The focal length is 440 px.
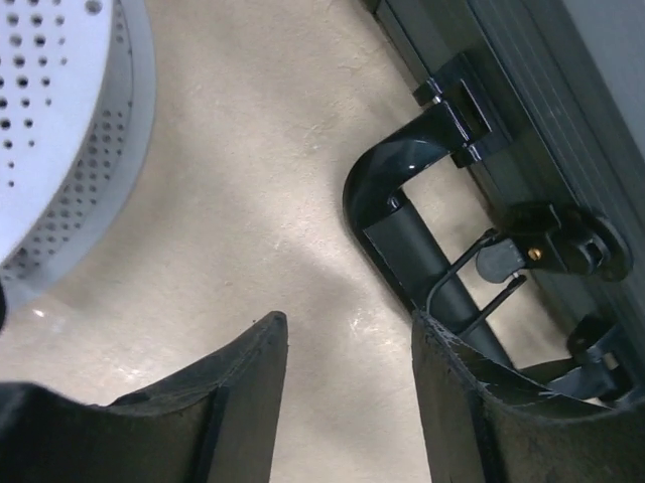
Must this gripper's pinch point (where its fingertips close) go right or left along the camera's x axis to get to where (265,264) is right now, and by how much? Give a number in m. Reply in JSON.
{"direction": "left", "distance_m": 0.032}

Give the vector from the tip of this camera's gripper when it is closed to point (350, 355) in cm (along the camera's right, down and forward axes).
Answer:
(0.3, 2.1, 4.1)

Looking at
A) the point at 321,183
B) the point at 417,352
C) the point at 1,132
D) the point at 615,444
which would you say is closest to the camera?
the point at 615,444

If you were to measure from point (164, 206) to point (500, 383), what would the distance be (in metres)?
0.14

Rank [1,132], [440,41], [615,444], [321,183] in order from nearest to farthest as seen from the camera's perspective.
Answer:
[615,444] → [1,132] → [440,41] → [321,183]

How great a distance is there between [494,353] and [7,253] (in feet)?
0.55

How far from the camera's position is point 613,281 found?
149 millimetres

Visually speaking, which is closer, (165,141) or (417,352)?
(417,352)

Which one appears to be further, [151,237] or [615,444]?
[151,237]

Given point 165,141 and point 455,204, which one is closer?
point 165,141

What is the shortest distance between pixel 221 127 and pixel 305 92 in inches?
1.48

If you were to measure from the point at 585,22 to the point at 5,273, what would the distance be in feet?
0.65

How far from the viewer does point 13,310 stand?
0.16 meters

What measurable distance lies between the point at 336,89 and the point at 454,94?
5.2 centimetres

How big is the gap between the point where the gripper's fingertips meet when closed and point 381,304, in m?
0.05

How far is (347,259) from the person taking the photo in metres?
0.19

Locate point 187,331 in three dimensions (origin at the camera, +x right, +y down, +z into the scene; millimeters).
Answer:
(-52, 35, 175)

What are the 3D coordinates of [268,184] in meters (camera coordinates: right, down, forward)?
(-0.021, -0.023, 0.180)

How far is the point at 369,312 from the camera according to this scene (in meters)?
0.19

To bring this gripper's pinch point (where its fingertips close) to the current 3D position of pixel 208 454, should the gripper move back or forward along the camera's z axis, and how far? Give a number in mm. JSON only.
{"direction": "back", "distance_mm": 81}

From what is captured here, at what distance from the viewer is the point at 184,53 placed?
17.3cm

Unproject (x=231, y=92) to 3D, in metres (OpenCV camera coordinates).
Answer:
(-0.036, -0.059, 0.176)

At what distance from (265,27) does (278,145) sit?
4.7 cm

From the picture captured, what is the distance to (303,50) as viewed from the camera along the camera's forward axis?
0.18 m

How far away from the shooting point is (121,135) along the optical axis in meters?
0.17

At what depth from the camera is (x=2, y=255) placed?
0.10 meters

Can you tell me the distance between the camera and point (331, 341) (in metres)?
0.19
